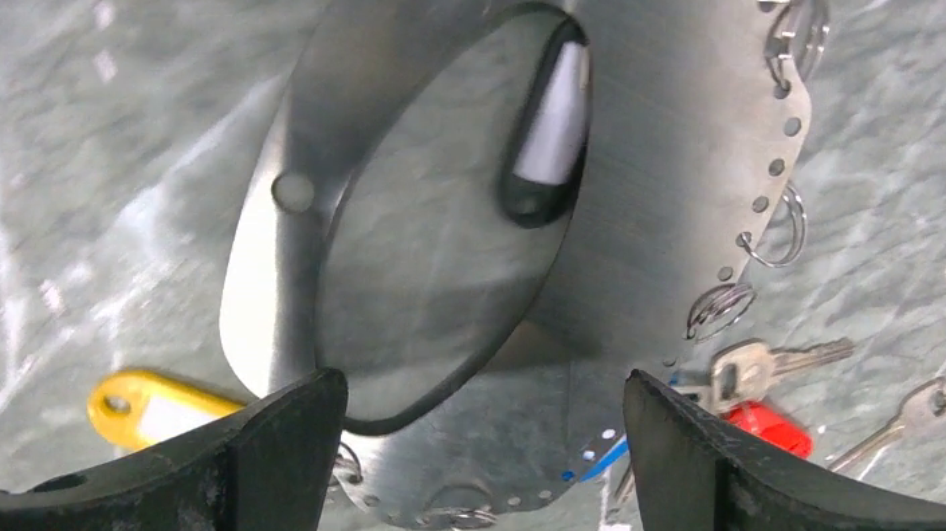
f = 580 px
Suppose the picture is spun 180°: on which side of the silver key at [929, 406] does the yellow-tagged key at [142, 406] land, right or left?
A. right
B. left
A
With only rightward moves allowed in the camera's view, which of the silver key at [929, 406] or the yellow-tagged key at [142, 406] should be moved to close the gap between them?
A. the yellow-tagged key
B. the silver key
A
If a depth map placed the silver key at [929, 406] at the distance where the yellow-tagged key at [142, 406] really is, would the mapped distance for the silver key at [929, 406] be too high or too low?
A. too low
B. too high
A
